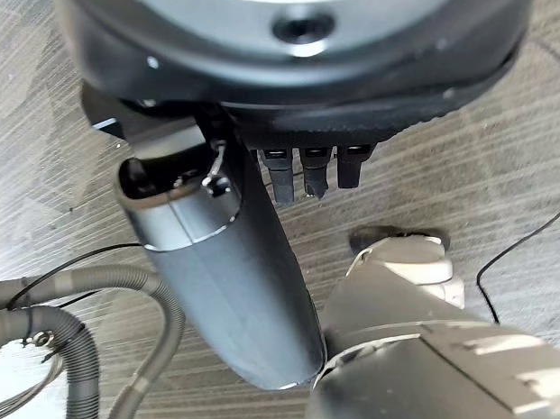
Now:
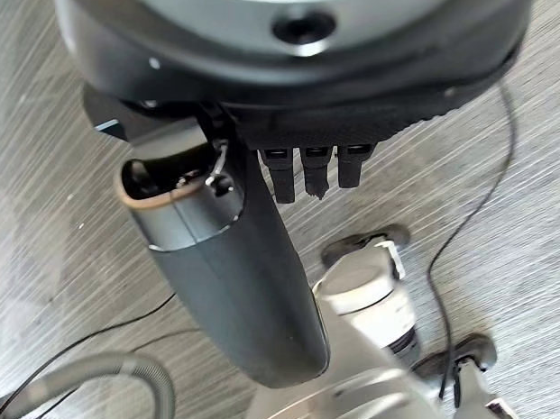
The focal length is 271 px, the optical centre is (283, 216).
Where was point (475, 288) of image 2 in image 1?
[502, 310]
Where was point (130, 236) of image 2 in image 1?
hidden
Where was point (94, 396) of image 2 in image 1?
[91, 309]
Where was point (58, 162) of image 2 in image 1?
hidden
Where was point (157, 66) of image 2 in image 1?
on the gripper
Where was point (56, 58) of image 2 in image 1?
out of view
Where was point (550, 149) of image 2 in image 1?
out of view
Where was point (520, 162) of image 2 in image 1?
out of view
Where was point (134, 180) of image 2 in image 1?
on the gripper
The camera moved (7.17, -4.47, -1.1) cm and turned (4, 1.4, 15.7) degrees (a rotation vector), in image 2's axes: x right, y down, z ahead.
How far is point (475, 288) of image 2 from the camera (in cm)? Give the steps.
Match in image 1: (502, 310)
Lens distortion: small
Corrected for the turn = (502, 310) rotated by (-4, -1.4, -15.7) degrees = (515, 267)
Shift in x = 515 - 475 = 40 px
Pixels from centre = 515 - 283 = 232 px
Depth = (focal length × move right - pixels from centre × move ahead) / shift = (271 × 7.17 - 232 × (-1.1)) / 40 = (1943.07 - (-255.2)) / 40 = 2198.27 / 40 = 55.0 cm
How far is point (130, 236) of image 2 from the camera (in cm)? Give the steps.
Match in image 1: hidden, so can't triangulate
Estimated depth ≈ 82.6 cm
